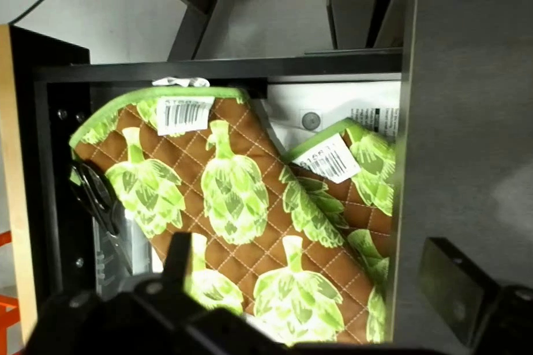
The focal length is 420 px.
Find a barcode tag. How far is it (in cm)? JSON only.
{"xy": [327, 160], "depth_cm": 34.7}
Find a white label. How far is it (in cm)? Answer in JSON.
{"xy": [378, 119], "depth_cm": 33.8}
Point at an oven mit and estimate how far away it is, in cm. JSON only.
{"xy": [204, 182], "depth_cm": 36.4}
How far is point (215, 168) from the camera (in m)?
0.358
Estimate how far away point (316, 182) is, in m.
0.357
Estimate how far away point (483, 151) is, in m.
0.215
